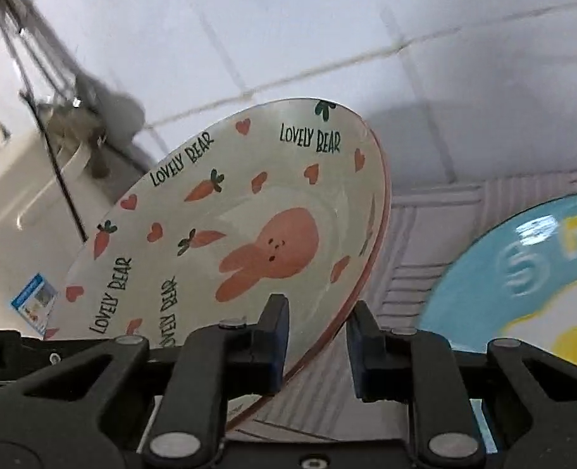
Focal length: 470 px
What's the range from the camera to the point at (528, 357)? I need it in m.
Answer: Looks like 0.079 meters.
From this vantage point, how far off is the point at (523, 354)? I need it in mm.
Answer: 82 millimeters, roughly.
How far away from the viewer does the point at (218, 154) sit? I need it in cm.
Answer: 23.8 centimeters from the camera.
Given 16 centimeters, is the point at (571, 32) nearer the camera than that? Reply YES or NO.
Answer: NO
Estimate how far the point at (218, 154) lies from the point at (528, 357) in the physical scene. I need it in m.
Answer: Straight line: 0.191 meters.
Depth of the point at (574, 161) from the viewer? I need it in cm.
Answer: It's about 31.2 centimeters away.
